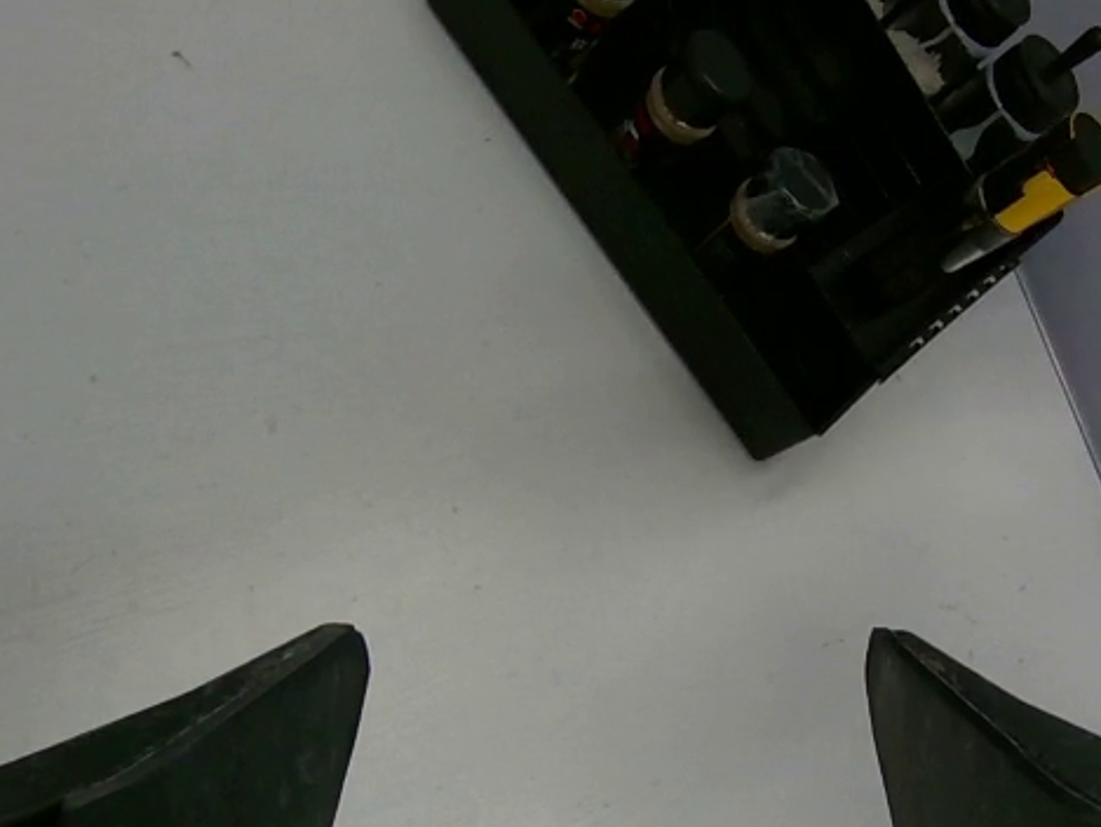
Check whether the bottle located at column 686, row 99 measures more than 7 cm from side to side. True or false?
False.
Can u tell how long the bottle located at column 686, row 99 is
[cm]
7.8
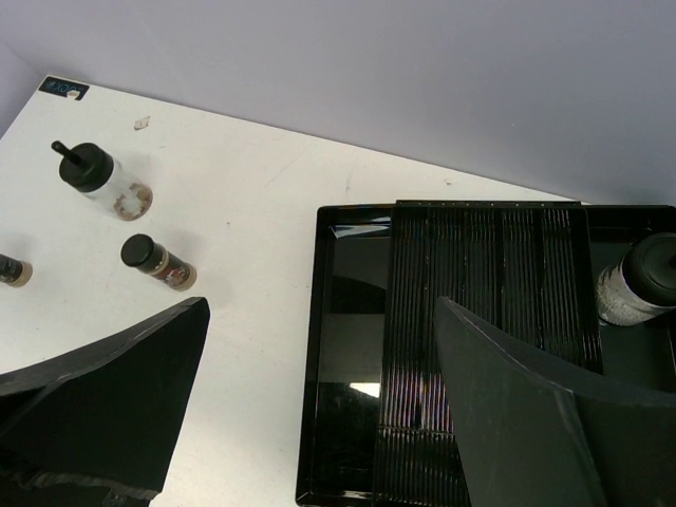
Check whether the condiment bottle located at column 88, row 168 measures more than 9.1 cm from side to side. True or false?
False.
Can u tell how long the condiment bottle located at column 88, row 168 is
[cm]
14.6
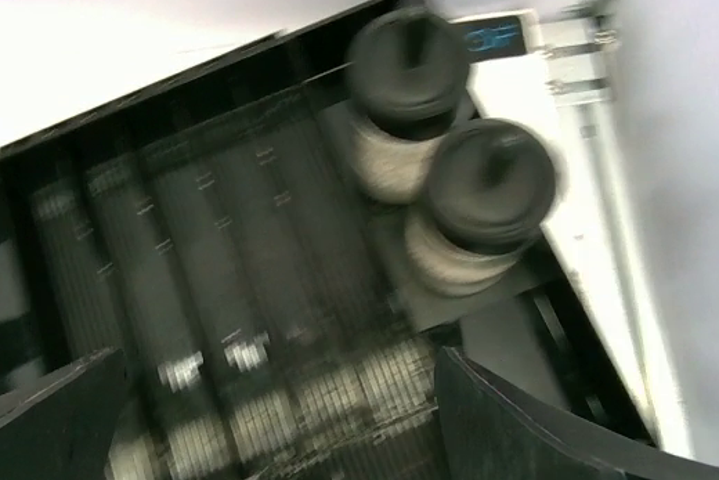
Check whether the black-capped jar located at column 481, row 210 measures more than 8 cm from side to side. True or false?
False.
